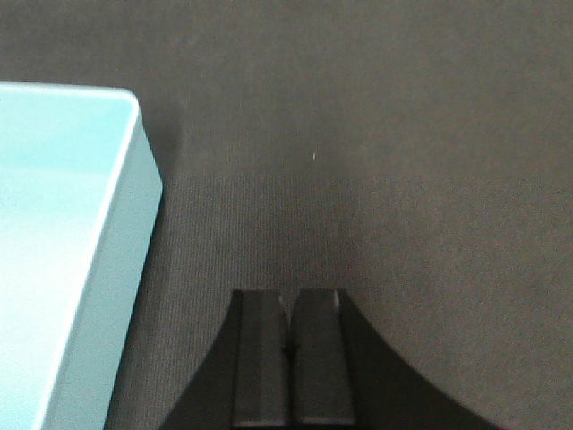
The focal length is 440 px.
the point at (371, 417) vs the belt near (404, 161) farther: The belt near (404, 161)
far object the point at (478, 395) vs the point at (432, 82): The point at (432, 82)
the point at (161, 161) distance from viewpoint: 383 millimeters
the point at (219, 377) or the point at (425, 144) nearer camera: The point at (219, 377)
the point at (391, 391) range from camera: 75 millimeters
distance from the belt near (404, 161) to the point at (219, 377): 322 millimeters
